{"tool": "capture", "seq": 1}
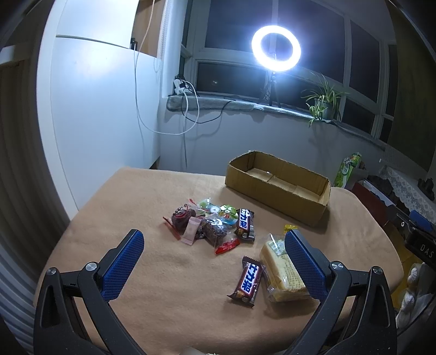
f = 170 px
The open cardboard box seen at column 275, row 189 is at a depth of 0.34 m.
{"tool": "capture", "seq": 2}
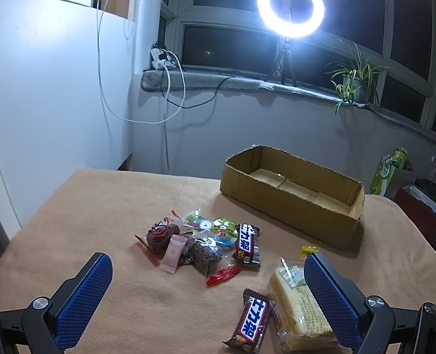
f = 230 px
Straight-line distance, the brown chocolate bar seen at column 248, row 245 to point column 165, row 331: 0.16 m.
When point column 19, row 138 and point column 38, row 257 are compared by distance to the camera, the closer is point column 38, row 257.
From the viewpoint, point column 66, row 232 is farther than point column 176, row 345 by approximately 0.11 m.
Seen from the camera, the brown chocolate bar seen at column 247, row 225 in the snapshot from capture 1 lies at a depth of 0.30 m.
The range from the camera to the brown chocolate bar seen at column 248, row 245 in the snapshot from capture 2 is 0.30 m.
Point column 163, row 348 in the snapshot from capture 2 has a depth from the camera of 0.17 m.
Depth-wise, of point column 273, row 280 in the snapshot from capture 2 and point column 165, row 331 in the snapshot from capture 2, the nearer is point column 165, row 331 in the snapshot from capture 2.
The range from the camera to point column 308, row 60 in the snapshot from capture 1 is 1.13 m.
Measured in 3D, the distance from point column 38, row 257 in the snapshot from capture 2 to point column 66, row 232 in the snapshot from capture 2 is 0.06 m.
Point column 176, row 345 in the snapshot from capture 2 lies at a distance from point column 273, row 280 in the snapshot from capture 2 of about 0.12 m.
